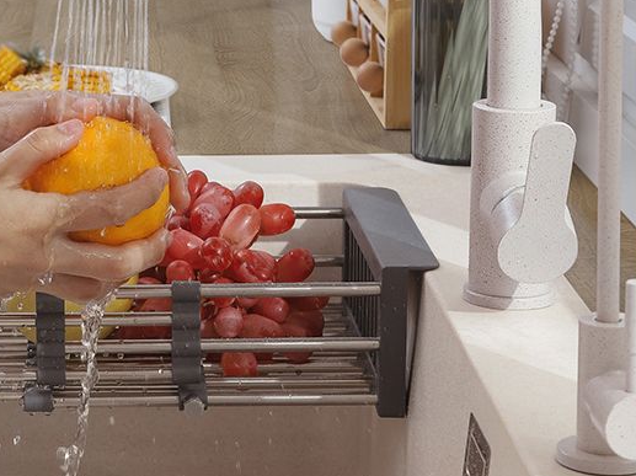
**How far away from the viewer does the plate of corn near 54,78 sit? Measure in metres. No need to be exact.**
The depth is 2.14 metres.

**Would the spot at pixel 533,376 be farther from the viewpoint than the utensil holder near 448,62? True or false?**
False.

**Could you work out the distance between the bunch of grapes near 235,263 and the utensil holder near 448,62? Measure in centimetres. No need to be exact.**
The distance is about 29 centimetres.

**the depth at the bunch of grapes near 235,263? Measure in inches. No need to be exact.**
72 inches from the camera.

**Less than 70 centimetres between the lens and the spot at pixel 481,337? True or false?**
False.

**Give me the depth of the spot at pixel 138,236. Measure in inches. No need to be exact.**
64 inches, roughly.

